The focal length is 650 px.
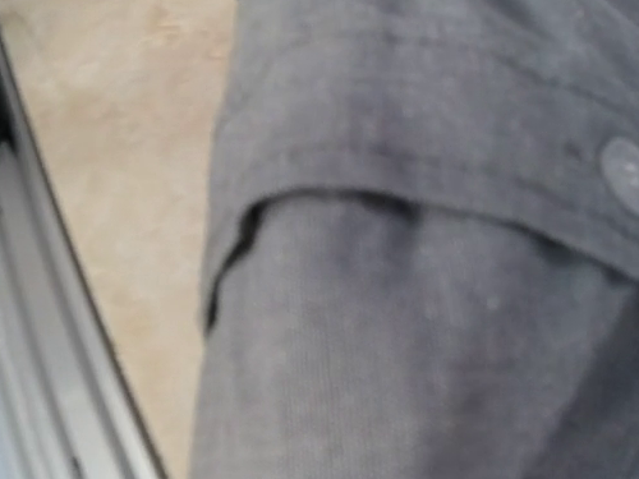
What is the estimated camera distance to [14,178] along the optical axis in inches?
15.98

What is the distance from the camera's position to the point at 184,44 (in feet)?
1.213

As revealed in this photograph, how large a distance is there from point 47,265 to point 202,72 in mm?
142

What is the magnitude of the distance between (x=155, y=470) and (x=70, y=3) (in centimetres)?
34.8

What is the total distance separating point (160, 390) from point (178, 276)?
0.182ft

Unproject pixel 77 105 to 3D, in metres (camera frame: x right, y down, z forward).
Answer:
(-0.156, -0.087, 0.401)

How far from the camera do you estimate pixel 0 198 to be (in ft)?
1.331

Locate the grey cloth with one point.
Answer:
[431,312]

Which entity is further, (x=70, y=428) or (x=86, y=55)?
(x=86, y=55)

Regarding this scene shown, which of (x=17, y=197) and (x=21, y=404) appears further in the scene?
(x=17, y=197)

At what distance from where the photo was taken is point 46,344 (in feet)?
1.110

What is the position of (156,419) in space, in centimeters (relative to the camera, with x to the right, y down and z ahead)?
(-7.5, 8.3, 29.0)

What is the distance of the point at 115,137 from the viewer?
0.370 metres

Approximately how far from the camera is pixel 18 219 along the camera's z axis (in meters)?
0.388

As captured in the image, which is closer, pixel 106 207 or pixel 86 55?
pixel 106 207

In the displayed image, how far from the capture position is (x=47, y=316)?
1.134ft

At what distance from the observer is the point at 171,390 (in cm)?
29.1

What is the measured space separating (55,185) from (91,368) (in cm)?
12.7
